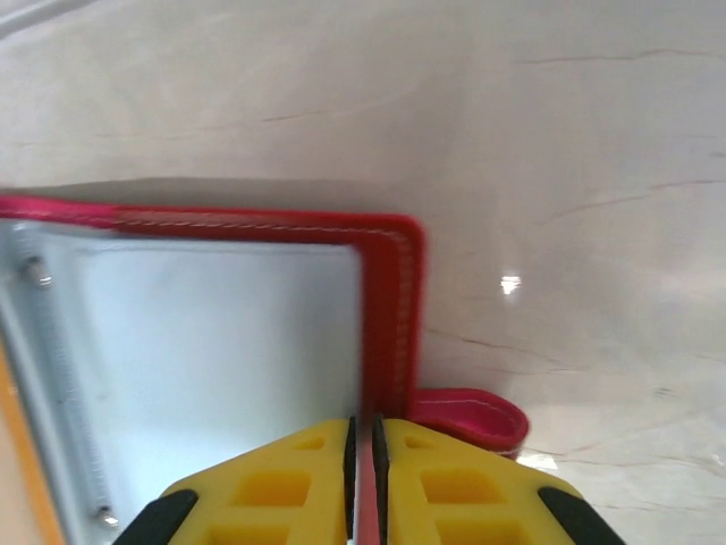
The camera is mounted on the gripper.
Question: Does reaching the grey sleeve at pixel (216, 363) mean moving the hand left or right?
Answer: Left

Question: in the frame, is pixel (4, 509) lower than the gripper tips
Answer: Yes

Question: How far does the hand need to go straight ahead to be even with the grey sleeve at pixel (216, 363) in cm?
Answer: 0.7 centimetres

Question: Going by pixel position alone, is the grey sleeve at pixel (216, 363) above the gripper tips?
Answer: Yes

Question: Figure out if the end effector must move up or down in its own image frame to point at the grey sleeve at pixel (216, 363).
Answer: Up

